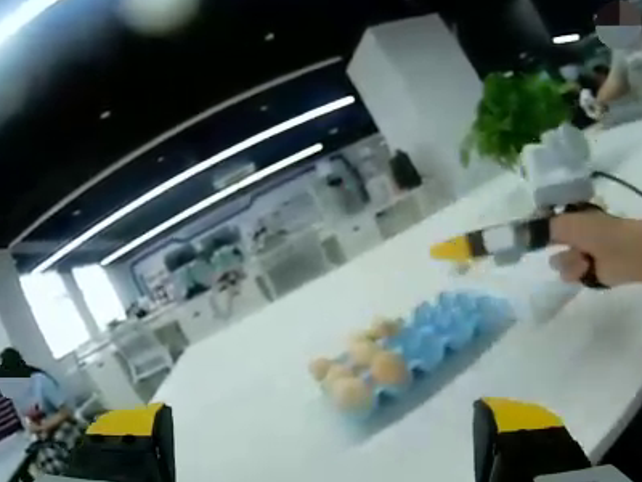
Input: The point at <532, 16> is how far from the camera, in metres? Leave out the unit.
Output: 1.37
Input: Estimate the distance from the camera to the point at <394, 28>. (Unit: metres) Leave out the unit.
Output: 3.27
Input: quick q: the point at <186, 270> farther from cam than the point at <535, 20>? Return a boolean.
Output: True
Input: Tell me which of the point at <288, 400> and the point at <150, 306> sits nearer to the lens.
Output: point at <288, 400>
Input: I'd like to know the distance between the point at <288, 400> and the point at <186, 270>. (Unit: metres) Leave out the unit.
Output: 5.32
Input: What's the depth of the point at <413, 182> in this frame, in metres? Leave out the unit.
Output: 3.43
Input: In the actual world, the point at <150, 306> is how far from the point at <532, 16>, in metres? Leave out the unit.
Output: 6.11
